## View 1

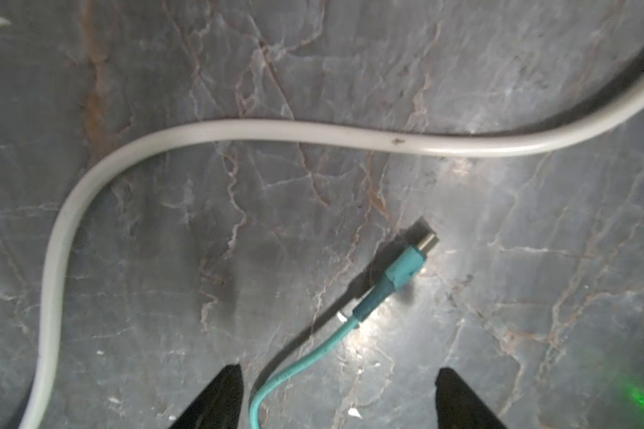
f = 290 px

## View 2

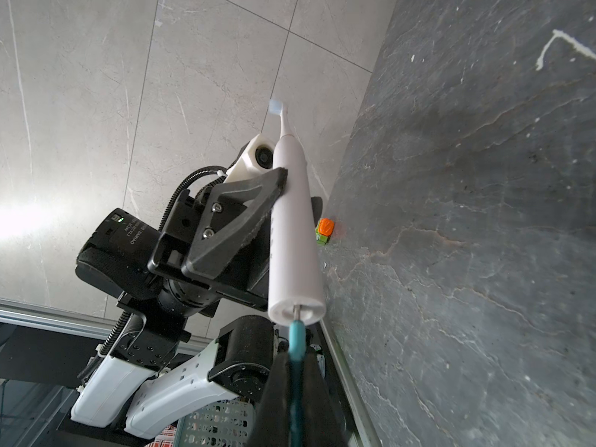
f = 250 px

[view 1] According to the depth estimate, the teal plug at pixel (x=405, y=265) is 10.1 cm from the camera.
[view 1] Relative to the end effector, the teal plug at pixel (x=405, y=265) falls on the right.
